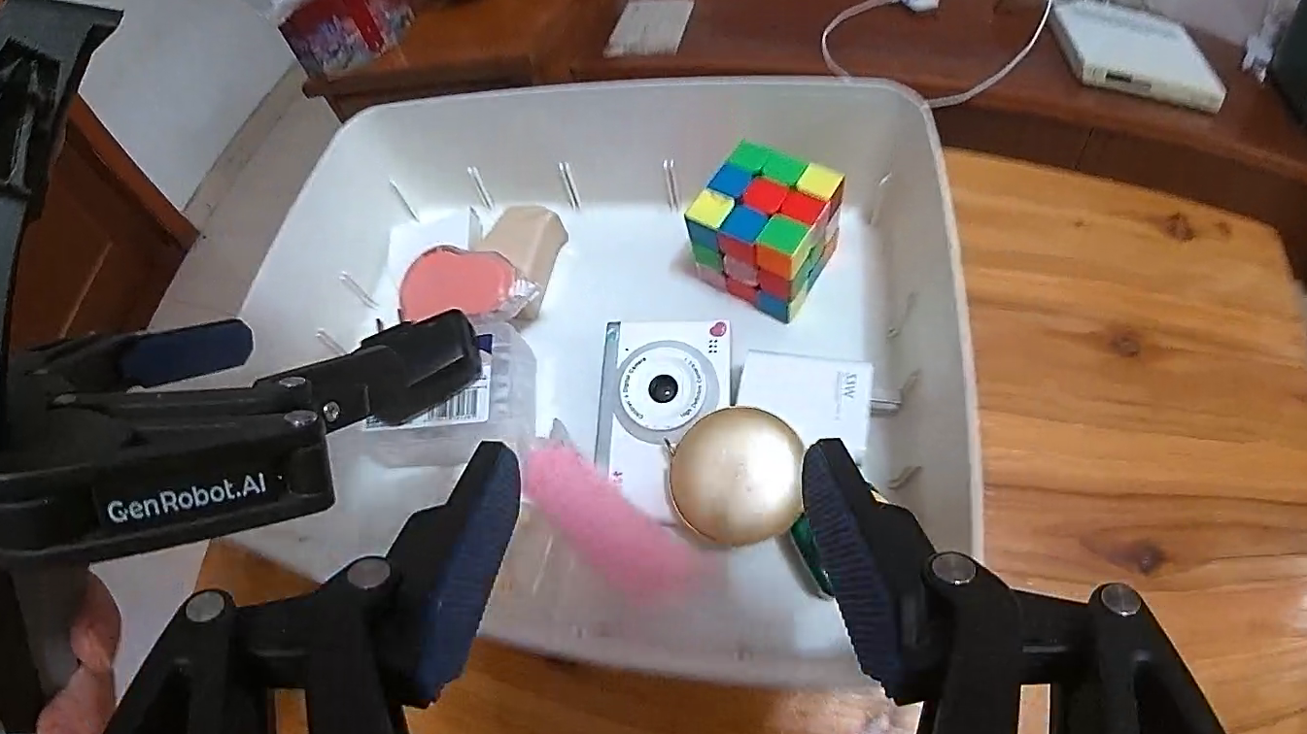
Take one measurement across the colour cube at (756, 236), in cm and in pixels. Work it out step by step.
Actual size ≈ 7.1 cm
Endpoints: (728, 290), (798, 158)
Apparent size = √((798 - 728)² + (290 - 158)²) = 149 px
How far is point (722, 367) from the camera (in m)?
0.250
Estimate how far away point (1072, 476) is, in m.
0.222
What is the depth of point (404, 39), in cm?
89.0
